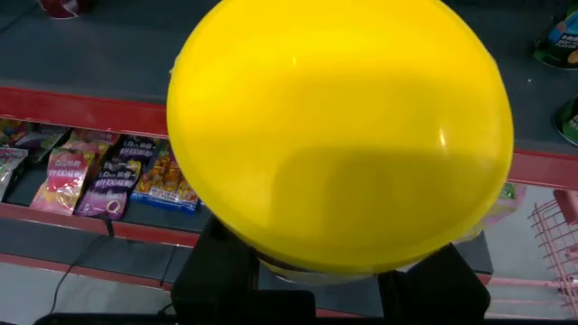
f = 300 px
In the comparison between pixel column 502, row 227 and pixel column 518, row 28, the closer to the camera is pixel column 518, row 28.
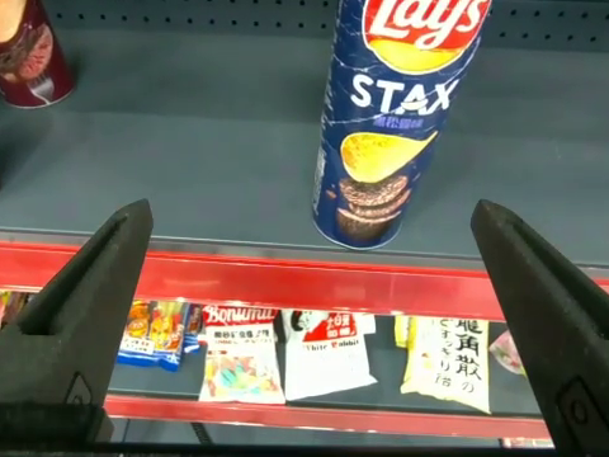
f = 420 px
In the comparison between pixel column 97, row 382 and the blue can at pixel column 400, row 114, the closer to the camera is pixel column 97, row 382.
